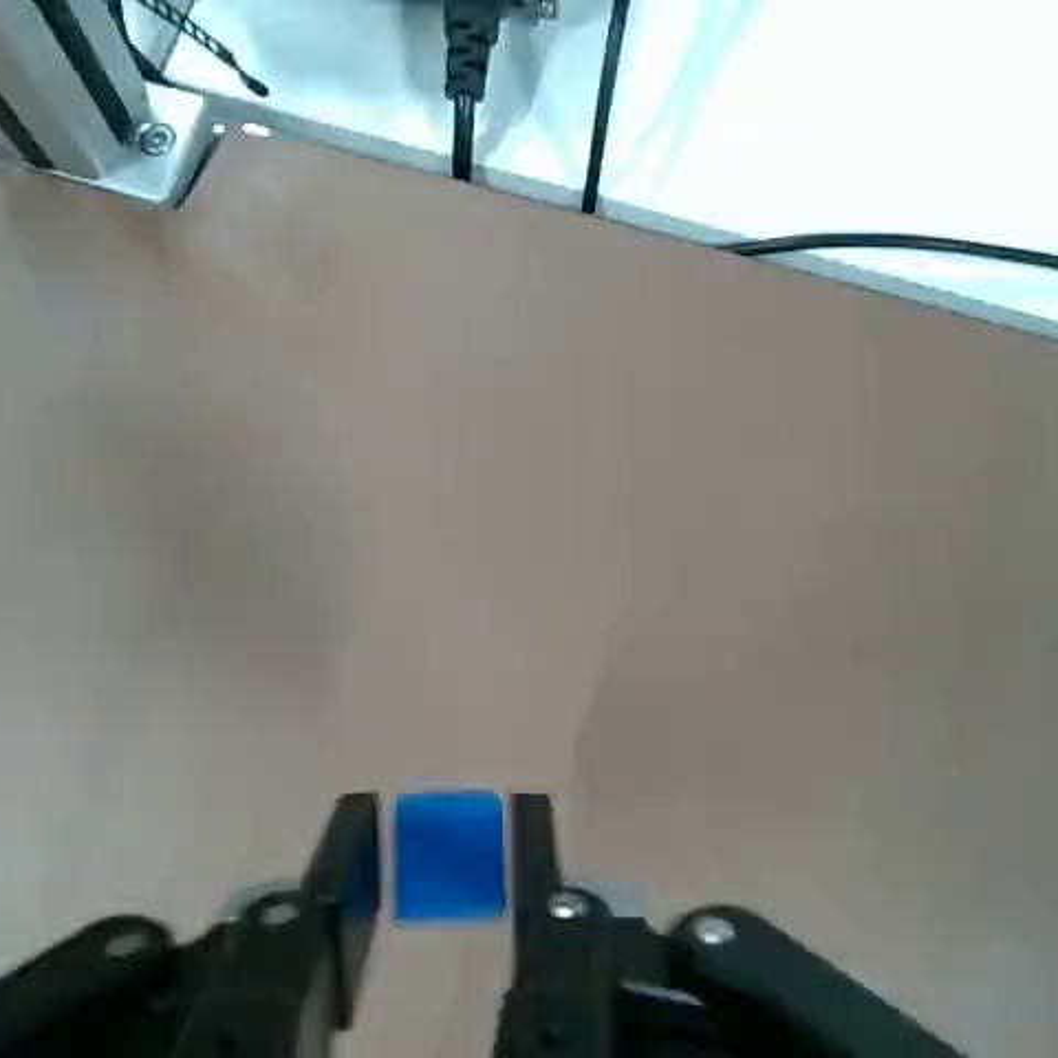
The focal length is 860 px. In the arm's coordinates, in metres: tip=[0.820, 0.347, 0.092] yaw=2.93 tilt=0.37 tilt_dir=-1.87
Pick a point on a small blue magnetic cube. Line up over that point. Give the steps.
Small blue magnetic cube: pixel (446, 851)
Spot straight below the gripper: (449, 831)
Gap right in the picture ~ 0.000 m
Gap up in the picture ~ -0.003 m
Picture right, in the arm's axes = (cos(yaw), sin(yaw)) = (cos(2.93), sin(2.93)) = (-0.978, 0.210)
Picture up, in the arm's axes = (-sin(yaw), cos(yaw)) = (-0.210, -0.978)
Move = gap right * picture right + gap up * picture up = 0.000 * (-0.978, 0.210) + (-0.003) * (-0.210, -0.978) = (0.001, 0.003) m
Goal = tip + move = (0.820, 0.347) + (0.001, 0.003) = (0.821, 0.350) m
Distance to move = sqrt(0.001**2 + 0.003**2) = 0.003 m
Lined up to begin with (within 0.02 m)? 0.003 < 0.02, so yes
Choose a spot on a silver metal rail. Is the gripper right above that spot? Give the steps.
Silver metal rail: pixel (56, 100)
Spot straight below the gripper: (449, 831)
Gap right in the picture ~ -0.111 m
Gap up in the picture ~ 0.187 m
Picture right, in the arm's axes = (cos(yaw), sin(yaw)) = (cos(2.93), sin(2.93)) = (-0.978, 0.210)
Picture up, in the arm's axes = (-sin(yaw), cos(yaw)) = (-0.210, -0.978)
Move = gap right * picture right + gap up * picture up = -0.111 * (-0.978, 0.210) + 0.187 * (-0.210, -0.978) = (0.069, -0.206) m
Goal = tip + move = (0.820, 0.347) + (0.069, -0.206) = (0.889, 0.141) m
Distance to move = sqrt(0.069**2 + (-0.206)**2) = 0.217 m
Lined up (within 0.02 m)? 0.217 >= 0.02, so no
